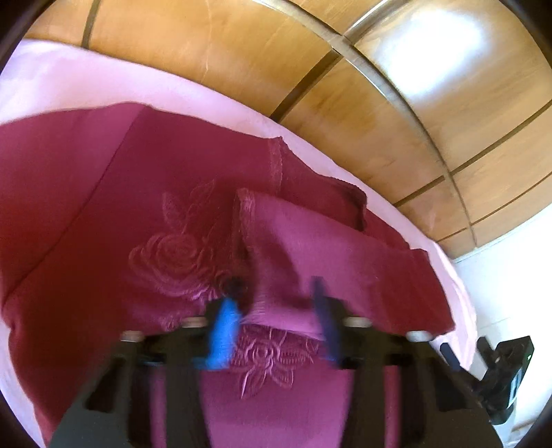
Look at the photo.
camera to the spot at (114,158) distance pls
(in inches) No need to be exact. 4 inches
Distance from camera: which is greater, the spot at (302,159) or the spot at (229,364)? The spot at (302,159)
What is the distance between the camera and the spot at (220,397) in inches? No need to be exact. 3 inches
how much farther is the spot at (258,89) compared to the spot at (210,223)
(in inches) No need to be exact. 5 inches
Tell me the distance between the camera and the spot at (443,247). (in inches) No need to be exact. 27 inches
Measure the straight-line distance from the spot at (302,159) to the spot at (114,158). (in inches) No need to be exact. 9 inches
